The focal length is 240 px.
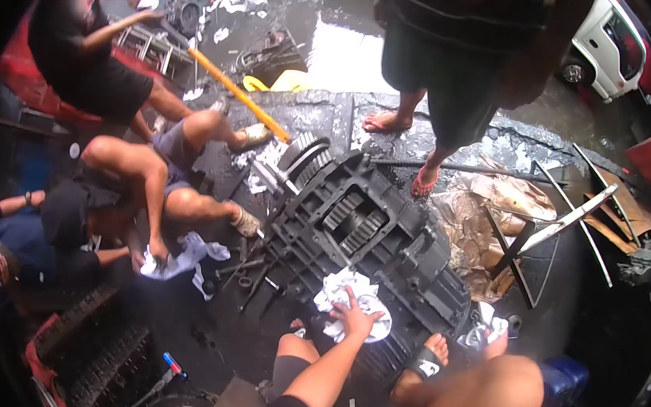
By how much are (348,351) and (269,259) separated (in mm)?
527

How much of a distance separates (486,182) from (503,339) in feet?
2.953

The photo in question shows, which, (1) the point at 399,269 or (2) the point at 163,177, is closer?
(1) the point at 399,269

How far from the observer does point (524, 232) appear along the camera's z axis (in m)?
0.721

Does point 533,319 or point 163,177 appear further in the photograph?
point 533,319

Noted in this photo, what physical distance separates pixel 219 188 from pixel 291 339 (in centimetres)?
93.0

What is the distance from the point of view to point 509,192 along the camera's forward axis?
1021mm

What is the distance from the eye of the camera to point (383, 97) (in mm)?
1184

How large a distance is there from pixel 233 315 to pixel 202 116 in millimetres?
1021

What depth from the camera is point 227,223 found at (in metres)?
1.192

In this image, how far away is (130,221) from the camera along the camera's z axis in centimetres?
110.2

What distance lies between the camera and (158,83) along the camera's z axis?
0.781 m

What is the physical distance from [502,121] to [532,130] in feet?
0.864

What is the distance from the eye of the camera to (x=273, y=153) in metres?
1.215

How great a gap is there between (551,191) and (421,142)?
3.002ft

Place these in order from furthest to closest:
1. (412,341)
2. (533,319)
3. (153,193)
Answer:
(533,319) → (153,193) → (412,341)

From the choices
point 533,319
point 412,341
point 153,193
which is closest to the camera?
point 412,341

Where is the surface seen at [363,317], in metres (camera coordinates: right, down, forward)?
(0.096, 0.296, 0.567)

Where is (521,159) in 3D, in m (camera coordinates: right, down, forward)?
(1.183, -0.282, 1.077)

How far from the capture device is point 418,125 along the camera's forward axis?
115.1 centimetres

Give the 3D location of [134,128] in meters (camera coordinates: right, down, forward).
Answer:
(-1.219, -0.484, 1.106)

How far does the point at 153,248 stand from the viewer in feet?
2.216
